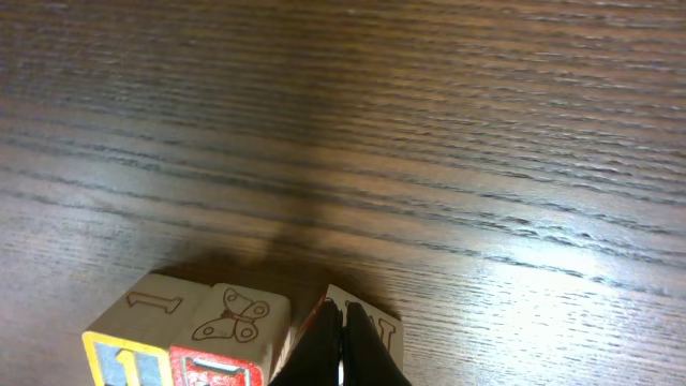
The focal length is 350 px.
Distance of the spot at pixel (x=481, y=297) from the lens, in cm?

11.6

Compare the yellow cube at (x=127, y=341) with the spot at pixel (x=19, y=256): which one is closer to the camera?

yellow cube at (x=127, y=341)

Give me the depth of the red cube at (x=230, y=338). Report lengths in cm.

10.8

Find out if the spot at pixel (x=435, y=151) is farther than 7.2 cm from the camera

yes

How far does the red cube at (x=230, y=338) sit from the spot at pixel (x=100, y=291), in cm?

7.6

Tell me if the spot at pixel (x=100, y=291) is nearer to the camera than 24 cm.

yes

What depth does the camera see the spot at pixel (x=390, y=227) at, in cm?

11.1

